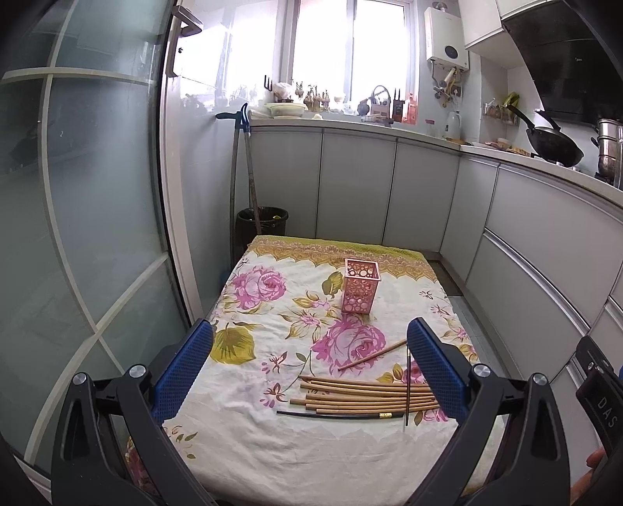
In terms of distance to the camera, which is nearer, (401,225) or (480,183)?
(480,183)

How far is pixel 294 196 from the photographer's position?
132.6 cm

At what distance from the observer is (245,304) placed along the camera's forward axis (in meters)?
0.537

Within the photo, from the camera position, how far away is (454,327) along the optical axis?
1.589 ft

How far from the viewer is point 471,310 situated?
1015mm

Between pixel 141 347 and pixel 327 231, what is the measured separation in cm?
117.9

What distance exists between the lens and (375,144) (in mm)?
1155

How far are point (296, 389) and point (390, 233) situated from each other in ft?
3.937

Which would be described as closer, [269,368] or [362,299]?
[269,368]

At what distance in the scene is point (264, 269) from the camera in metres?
0.664

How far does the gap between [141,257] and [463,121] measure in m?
2.076

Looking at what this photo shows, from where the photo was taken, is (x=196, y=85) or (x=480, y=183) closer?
(x=196, y=85)

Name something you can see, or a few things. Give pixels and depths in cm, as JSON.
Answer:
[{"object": "floral cloth", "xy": [249, 440], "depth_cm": 25.6}, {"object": "pink perforated holder", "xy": [360, 286], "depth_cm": 50.4}, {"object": "black chopstick", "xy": [339, 416], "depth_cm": 30.5}]

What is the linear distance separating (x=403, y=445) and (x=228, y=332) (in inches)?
15.00

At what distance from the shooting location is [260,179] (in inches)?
50.85

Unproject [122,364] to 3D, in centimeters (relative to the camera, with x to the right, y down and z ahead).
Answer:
(-33.4, 19.4, 29.2)

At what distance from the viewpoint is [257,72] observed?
109.5cm

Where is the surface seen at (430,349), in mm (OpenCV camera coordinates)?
(50, 40, 86)
